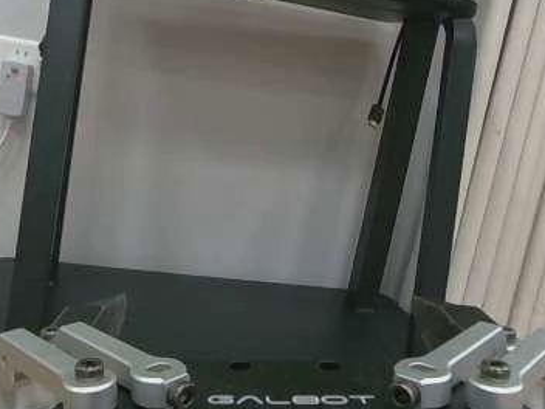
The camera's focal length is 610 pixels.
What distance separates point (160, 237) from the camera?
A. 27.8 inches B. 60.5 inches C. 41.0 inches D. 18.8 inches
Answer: C.
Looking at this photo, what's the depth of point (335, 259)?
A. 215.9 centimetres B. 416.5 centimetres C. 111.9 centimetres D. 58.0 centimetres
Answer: C.
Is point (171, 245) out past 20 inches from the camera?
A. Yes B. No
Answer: A.
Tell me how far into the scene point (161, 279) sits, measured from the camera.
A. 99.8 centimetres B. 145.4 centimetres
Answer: A.
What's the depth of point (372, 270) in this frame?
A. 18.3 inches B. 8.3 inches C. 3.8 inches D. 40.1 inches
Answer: D.
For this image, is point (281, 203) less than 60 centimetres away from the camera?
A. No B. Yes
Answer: A.
